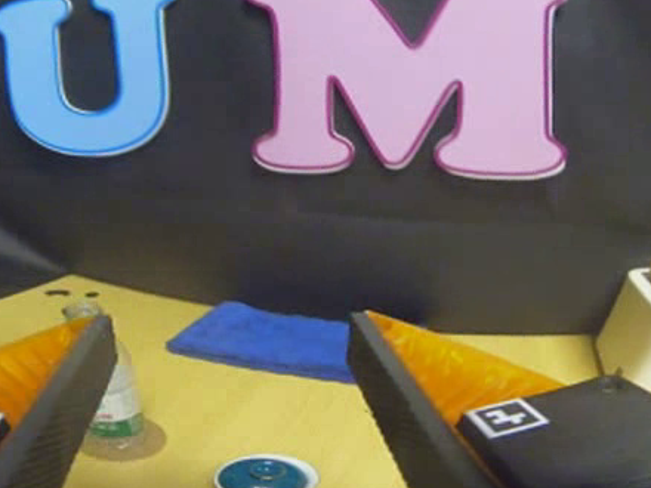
distance the spot at pixel (546, 244) to the spot at pixel (52, 130) (inches) = 29.7
extra depth of the spot at pixel (247, 224) over the spot at pixel (466, 59) (inches) = 6.0
camera depth of the spot at pixel (265, 484) (inches) = 15.8
